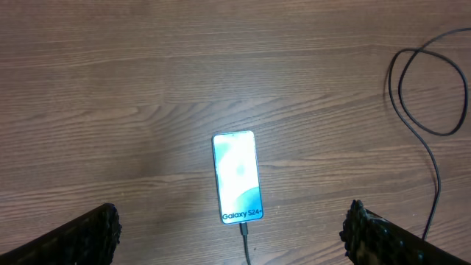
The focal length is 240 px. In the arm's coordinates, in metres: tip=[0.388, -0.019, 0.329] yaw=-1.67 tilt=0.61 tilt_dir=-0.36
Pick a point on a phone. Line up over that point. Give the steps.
Phone: at (239, 193)
Going straight down, the gripper lands at: (202, 177)
Gap right in the image ~ 0.065 m
Gap up in the image ~ -0.029 m
Image right, in the arm's axes = (cos(yaw), sin(yaw)) = (cos(-1.67), sin(-1.67)) = (-0.099, -0.995)
Image up, in the arm's axes = (-sin(yaw), cos(yaw)) = (0.995, -0.099)
Move = gap right * image right + gap up * image up = 0.065 * (-0.099, -0.995) + (-0.029) * (0.995, -0.099) = (-0.035, -0.062) m
New position = tip + move = (0.388, -0.019) + (-0.035, -0.062) = (0.353, -0.081) m
Length of the move = sqrt((-0.035)**2 + (-0.062)**2) = 0.071 m
Lined up to begin with (within 0.02 m)? 0.071 >= 0.02, so no
